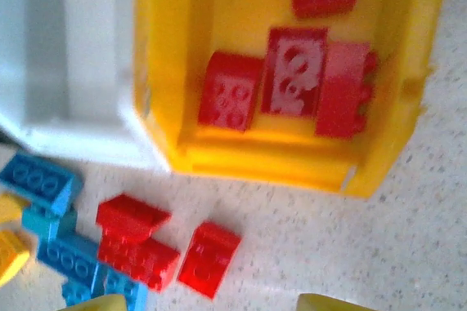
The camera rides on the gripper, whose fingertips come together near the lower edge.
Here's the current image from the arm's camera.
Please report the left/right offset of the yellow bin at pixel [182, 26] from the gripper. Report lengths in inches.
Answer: left 0.6 inches
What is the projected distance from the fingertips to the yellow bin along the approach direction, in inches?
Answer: about 4.8 inches
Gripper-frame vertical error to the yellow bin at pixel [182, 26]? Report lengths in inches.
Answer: up 3.0 inches
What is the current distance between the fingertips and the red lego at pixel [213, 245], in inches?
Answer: about 5.2 inches
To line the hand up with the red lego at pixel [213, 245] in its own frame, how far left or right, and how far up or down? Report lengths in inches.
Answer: right 0.1 inches; down 2.4 inches
